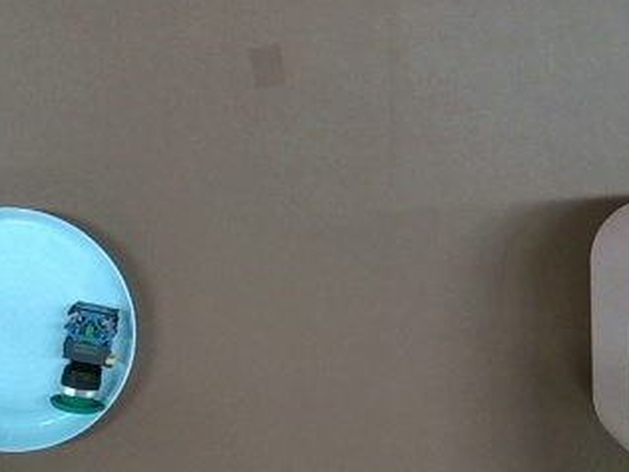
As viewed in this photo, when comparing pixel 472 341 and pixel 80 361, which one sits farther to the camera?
pixel 472 341

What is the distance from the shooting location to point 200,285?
590 millimetres

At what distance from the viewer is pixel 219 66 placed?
57.7 cm

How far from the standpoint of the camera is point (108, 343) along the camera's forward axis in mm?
558

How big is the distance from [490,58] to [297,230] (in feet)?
0.646

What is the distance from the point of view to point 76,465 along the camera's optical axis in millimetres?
592

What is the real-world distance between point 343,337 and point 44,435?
24.0 centimetres

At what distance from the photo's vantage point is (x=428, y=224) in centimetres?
60.3

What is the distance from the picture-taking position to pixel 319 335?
602 mm

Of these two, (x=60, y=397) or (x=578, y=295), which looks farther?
(x=578, y=295)

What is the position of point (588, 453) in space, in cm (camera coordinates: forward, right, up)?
(63.3, 22.1, -17.6)

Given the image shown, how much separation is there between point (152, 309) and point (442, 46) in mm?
299

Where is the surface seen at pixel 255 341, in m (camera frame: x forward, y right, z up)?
(0.598, -0.046, -0.082)

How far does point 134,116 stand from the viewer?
574 millimetres

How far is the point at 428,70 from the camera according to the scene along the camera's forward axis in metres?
0.593

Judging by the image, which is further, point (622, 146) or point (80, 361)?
point (622, 146)

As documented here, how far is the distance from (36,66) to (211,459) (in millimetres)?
329

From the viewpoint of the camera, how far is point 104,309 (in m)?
0.559

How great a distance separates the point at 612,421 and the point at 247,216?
12.13 inches

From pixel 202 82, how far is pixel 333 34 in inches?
4.14

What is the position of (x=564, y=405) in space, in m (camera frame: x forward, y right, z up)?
(0.627, 0.200, -0.136)
